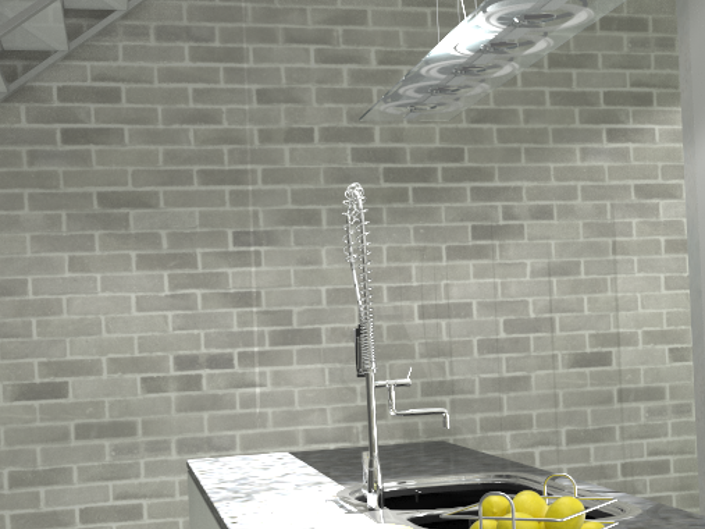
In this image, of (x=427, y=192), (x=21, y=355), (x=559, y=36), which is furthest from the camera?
(x=427, y=192)

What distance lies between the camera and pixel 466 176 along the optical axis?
221 inches

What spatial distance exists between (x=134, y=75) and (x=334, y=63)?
2.81ft

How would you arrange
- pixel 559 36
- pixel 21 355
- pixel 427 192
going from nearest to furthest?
pixel 559 36
pixel 21 355
pixel 427 192

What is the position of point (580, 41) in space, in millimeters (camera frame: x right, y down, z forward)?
(1066, -1043, 5763)

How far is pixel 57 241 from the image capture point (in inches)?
208

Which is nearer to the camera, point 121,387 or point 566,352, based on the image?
point 121,387

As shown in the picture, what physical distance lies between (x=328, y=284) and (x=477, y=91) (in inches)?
83.8

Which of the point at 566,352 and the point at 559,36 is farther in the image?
the point at 566,352

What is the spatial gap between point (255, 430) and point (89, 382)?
72 centimetres

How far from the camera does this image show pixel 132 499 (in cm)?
526

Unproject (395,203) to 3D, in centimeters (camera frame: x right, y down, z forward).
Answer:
(20, -27, 555)

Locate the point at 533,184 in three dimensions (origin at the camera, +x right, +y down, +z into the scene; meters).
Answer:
(0.83, -0.37, 5.68)

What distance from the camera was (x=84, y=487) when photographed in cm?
523

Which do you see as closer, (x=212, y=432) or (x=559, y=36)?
(x=559, y=36)

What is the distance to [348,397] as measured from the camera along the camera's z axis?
5.45 meters

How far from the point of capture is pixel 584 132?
574 centimetres

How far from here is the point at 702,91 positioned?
4467 mm

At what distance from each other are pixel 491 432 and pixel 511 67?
2.72 m

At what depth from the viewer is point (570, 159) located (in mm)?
5718

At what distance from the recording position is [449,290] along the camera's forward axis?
18.3 ft

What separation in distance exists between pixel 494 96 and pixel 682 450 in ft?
6.20

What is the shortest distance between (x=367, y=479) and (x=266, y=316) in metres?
2.71
